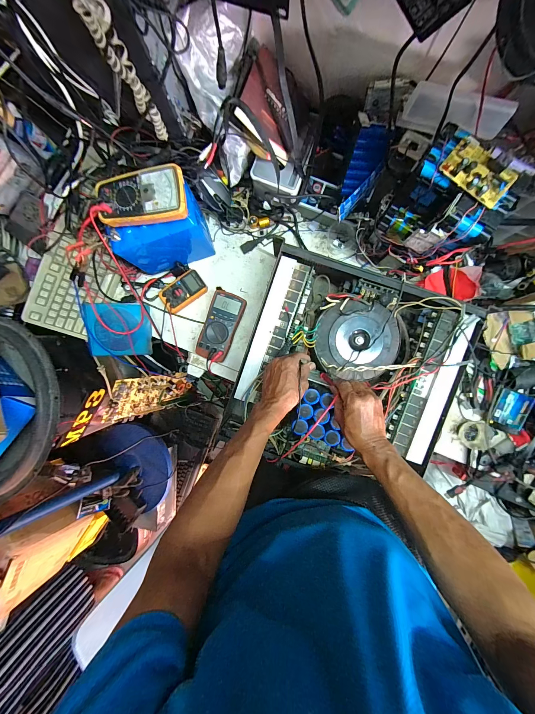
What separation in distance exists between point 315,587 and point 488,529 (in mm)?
812

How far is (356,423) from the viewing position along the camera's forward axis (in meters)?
0.467

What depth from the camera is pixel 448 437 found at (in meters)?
0.679

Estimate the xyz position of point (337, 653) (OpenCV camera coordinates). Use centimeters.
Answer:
(5.4, 22.9, 21.1)

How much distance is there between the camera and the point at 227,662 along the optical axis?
0.671ft

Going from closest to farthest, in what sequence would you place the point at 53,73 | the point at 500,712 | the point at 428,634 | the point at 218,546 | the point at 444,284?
the point at 500,712
the point at 428,634
the point at 218,546
the point at 53,73
the point at 444,284

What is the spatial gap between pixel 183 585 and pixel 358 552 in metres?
0.194

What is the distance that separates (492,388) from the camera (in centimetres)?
64.3

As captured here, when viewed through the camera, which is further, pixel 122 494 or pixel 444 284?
pixel 122 494

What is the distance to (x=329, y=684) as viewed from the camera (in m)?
0.193

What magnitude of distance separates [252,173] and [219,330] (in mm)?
354

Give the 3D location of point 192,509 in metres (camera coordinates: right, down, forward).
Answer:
(-0.098, 0.200, 0.358)

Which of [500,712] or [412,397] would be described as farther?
[412,397]

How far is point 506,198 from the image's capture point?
1.283ft

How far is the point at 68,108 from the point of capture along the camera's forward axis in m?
0.411

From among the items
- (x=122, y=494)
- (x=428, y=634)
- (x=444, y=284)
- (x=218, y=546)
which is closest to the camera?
(x=428, y=634)

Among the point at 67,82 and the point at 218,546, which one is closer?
the point at 218,546

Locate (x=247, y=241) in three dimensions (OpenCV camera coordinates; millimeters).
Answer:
(-51, -295, 695)

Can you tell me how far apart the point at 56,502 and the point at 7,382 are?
42.5cm

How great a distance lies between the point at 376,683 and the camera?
184 mm

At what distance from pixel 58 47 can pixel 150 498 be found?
111.9 centimetres

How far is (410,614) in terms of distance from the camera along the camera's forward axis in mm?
266

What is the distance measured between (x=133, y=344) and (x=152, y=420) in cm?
50.6
